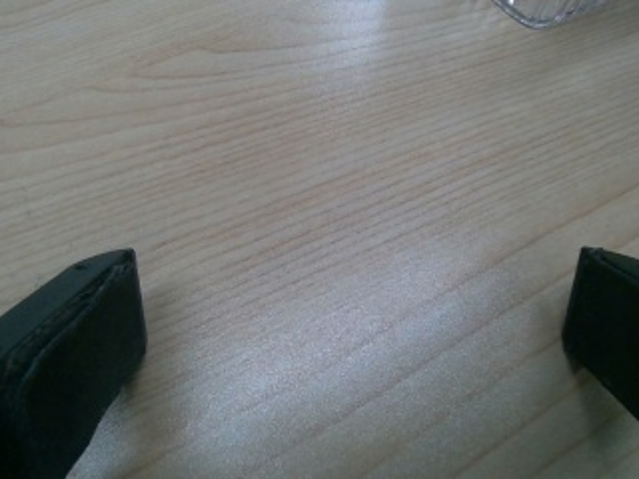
Q1. I want to know how far pixel 476,210 is from the camera.
[a] 37.2 cm [b] 20.7 cm [c] 11.5 cm
A1. [c]

Q2. Between pixel 128,138 and pixel 354,408, how far is it?
[a] 5.5 cm [b] 16.5 cm [c] 9.5 cm
A2. [c]

Q3. please estimate depth for pixel 128,138
[a] 1.3 cm [b] 12.3 cm [c] 5.7 cm [d] 2.7 cm
A3. [b]

